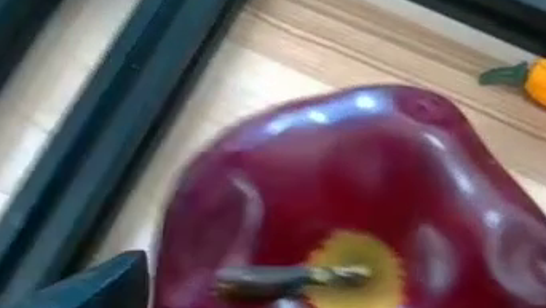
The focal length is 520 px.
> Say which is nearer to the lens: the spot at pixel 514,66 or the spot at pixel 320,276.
spot at pixel 320,276
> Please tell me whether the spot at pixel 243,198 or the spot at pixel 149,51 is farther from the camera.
spot at pixel 149,51
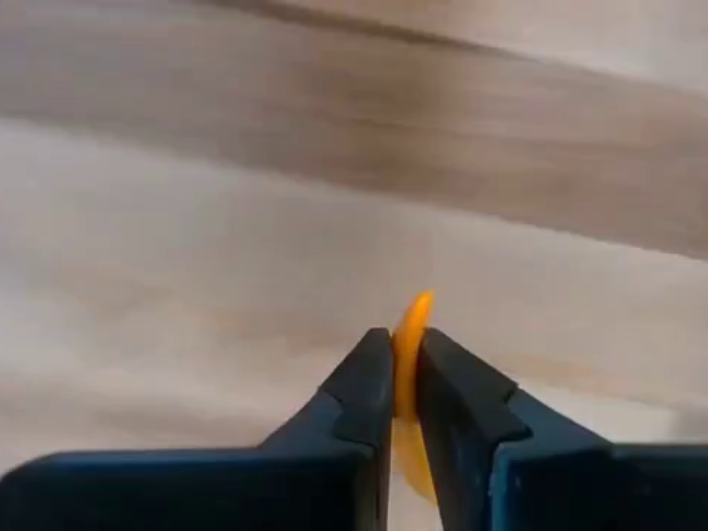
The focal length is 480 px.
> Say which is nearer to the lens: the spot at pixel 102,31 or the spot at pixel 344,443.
spot at pixel 344,443
